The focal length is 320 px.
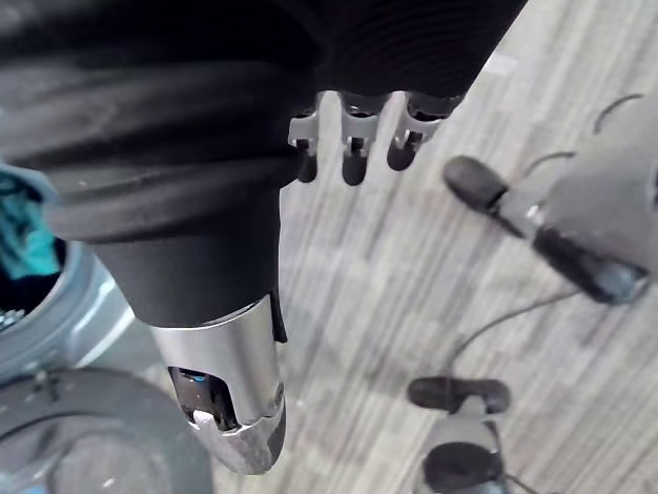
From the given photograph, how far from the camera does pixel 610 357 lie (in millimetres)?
565

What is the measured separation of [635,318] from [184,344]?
0.741 metres

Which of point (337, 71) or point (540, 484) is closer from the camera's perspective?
point (337, 71)

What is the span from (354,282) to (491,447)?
0.359 meters

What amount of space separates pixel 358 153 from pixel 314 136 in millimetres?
26

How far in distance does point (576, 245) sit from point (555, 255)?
0.112 feet

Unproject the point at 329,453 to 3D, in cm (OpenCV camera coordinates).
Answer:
(0.1, 49.1, 73.6)

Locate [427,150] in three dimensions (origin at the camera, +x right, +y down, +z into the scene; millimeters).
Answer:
(182, -178, 603)

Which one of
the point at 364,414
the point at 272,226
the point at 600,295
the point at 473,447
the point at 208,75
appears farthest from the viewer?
the point at 364,414

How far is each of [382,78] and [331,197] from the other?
58.7 cm

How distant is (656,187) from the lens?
0.655ft

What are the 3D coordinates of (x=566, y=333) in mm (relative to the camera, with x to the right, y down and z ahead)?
(426, 157, 577)

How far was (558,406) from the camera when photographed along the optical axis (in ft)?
1.936

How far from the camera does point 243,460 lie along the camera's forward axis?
98 mm

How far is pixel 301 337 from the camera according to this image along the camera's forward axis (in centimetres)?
73.0

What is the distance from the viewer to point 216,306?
0.214 ft

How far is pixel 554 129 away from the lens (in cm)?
53.3

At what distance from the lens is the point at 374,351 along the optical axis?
675mm

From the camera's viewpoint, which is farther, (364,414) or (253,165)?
(364,414)

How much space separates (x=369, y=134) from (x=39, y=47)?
0.127 metres

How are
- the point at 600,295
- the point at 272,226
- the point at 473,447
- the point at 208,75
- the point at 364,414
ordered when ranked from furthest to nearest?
the point at 364,414 → the point at 473,447 → the point at 600,295 → the point at 272,226 → the point at 208,75

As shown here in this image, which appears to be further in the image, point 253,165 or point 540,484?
point 540,484

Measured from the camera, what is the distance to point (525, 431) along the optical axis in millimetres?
606
